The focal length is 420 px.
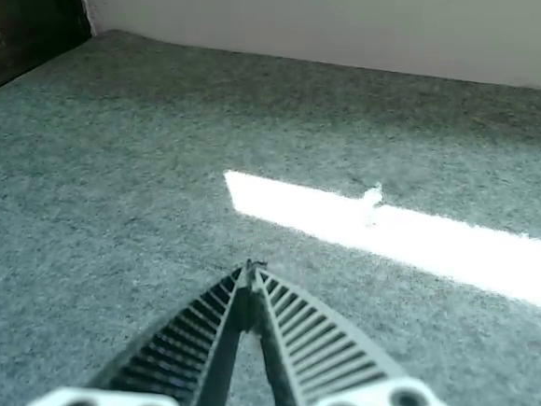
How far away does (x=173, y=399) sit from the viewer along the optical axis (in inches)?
3.15

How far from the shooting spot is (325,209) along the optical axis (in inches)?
11.49

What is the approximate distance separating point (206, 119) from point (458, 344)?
27.6 cm

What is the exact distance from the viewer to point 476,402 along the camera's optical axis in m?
0.193

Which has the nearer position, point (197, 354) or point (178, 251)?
point (197, 354)

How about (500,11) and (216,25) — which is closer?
(500,11)

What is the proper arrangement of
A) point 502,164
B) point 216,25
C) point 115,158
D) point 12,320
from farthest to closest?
1. point 216,25
2. point 115,158
3. point 502,164
4. point 12,320

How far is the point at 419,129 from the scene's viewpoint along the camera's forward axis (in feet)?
1.172

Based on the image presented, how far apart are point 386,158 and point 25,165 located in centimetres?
29.4

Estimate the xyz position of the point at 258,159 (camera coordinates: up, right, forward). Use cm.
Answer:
(3.5, -0.9, 33.9)

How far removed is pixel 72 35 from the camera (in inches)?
21.05

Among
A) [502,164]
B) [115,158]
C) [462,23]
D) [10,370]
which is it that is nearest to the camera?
[10,370]

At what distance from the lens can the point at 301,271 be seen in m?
0.254

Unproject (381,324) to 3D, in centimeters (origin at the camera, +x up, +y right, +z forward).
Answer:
(-6.5, 5.9, 22.5)

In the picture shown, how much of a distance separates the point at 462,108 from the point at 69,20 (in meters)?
0.467

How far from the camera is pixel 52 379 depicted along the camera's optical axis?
21.4 cm

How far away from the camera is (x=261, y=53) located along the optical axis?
1.592 feet

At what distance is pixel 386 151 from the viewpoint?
0.337m

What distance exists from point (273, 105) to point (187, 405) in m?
0.349

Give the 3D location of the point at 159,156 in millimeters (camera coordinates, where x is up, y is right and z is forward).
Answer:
(39, -92, 350)

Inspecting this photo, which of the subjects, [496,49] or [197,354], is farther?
[496,49]

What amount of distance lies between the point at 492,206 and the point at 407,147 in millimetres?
82

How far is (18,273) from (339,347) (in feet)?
0.806
